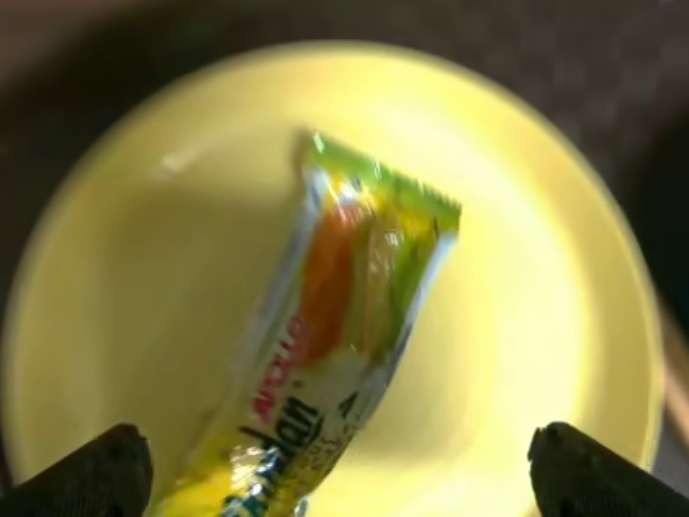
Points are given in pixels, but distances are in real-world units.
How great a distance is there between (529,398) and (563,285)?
3.7 cm

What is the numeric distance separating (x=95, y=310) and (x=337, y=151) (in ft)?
0.306

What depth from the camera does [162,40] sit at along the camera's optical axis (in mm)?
201

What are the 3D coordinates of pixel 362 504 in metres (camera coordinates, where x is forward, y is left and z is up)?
(0.162, -0.005, -0.075)

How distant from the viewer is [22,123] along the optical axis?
0.636 ft

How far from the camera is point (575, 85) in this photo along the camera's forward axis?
19.4 cm

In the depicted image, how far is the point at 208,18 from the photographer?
0.202 m

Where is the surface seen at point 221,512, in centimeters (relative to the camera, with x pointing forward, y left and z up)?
(14.8, 3.5, -7.2)

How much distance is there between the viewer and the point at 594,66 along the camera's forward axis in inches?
7.70

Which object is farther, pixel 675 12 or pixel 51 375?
pixel 675 12

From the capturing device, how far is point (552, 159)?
0.163 meters

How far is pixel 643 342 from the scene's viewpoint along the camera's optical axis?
151 mm

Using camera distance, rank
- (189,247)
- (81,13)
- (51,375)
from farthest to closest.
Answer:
(81,13) → (189,247) → (51,375)

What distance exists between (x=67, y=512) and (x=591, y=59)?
0.209 m

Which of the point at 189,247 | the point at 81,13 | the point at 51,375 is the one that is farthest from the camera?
the point at 81,13

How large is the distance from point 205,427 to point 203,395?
1.3cm

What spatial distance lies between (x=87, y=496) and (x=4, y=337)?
0.126 meters

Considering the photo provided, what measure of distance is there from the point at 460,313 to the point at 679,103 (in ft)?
0.368

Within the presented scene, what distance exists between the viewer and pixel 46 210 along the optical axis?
186 mm

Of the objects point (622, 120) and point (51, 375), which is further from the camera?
point (622, 120)

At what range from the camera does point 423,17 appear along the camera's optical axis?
0.201 meters

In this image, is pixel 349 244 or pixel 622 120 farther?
pixel 622 120

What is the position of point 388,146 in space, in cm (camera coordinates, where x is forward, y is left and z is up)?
(17.8, -1.5, 3.7)
